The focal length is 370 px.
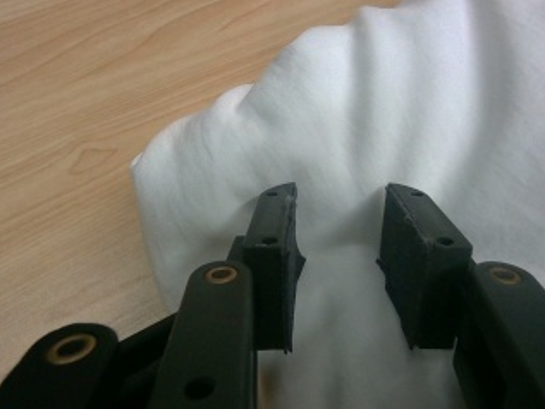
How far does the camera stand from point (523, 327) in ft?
0.180

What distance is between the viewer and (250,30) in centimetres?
22.3

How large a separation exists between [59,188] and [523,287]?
0.175m

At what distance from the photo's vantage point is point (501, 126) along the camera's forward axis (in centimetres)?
14.2

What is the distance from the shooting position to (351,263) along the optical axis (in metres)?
0.122

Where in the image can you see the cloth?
[501,109]

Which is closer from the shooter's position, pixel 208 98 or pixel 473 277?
pixel 473 277

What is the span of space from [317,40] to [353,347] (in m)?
0.123

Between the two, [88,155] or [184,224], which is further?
[88,155]

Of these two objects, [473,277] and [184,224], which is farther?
[184,224]

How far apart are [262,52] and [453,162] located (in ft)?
0.424

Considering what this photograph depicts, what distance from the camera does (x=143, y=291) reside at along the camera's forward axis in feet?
0.493

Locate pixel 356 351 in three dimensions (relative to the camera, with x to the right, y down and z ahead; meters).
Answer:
(0.023, 0.039, 0.098)

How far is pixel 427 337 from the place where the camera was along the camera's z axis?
8.0 centimetres

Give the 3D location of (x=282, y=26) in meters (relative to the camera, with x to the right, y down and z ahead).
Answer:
(0.007, -0.108, 0.225)

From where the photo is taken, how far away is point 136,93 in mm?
196

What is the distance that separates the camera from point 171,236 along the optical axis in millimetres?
135
